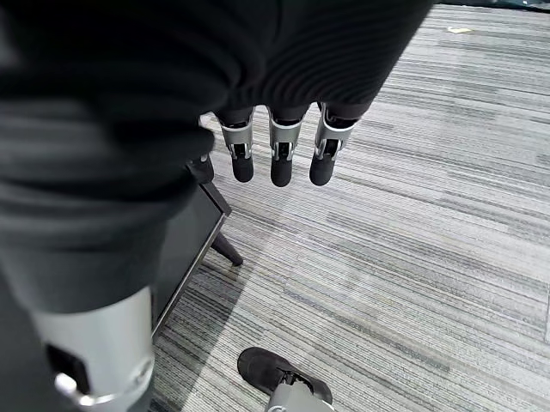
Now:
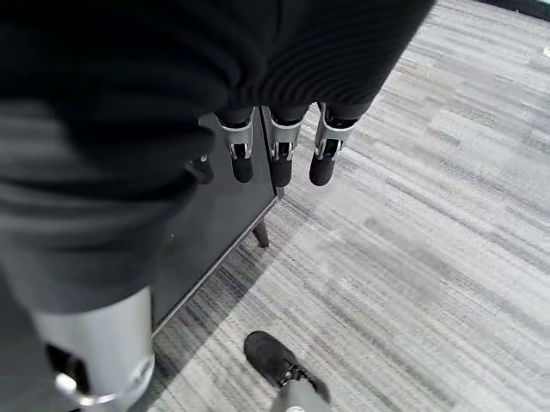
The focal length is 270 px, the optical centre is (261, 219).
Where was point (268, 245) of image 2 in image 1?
[243, 262]
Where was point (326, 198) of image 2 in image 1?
[286, 205]
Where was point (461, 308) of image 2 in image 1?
[431, 275]
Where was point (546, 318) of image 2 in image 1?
[511, 265]
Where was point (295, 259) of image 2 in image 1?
[270, 269]
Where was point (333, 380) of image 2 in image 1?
[330, 376]
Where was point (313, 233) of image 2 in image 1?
[281, 240]
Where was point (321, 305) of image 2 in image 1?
[304, 306]
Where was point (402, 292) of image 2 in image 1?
[373, 273]
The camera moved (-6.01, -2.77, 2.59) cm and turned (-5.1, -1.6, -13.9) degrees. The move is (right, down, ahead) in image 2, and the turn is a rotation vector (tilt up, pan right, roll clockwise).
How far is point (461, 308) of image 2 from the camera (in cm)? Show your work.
In image 1: (431, 275)
Lens distortion: small
With the camera's turn undone = (431, 275) rotated by (5.1, 1.6, 13.9) degrees = (422, 291)
Shift in x = 422 - 461 = -39 px
Pixels from centre = 422 - 261 = 161 px
Depth = (focal length · move right - pixels from centre · move ahead) / shift = (270 · (-6.01) - 161 · 2.59) / (-39) = (-1622.7 - 416.99) / (-39) = -2039.69 / (-39) = 52.3 cm
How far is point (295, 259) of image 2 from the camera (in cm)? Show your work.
In image 1: (270, 269)
Lens distortion: small
With the camera's turn undone = (270, 269) rotated by (5.1, 1.6, 13.9) degrees = (268, 246)
Shift in x = 268 - 295 = -27 px
Pixels from centre = 268 - 261 = 7 px
Depth = (focal length · move right - pixels from centre · move ahead) / shift = (270 · (-6.01) - 7 · 2.59) / (-27) = (-1622.7 - 18.13) / (-27) = -1640.83 / (-27) = 60.8 cm
